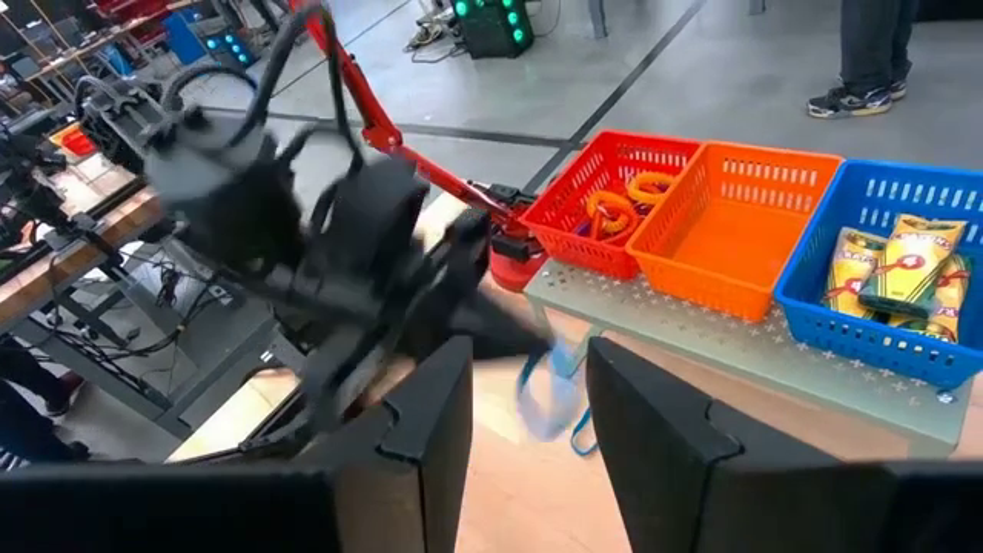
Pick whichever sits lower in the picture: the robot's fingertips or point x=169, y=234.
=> The robot's fingertips are lower in the picture.
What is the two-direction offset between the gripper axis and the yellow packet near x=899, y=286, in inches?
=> It's 9.9 inches right and 2.5 inches down in the gripper's frame.
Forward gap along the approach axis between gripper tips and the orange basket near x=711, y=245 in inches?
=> Roughly 12.8 inches ahead of the tips.
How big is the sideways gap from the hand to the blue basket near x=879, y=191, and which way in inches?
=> 11.2 inches right, more or less.
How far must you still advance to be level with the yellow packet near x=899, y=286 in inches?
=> I'd say 7.8 inches.
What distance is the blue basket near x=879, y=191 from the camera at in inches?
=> Estimated at 14.8 inches.
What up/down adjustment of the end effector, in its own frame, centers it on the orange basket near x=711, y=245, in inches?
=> Move 2.9 inches down.
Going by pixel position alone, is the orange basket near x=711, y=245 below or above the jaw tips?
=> The orange basket near x=711, y=245 appears above the jaw tips in the photo.
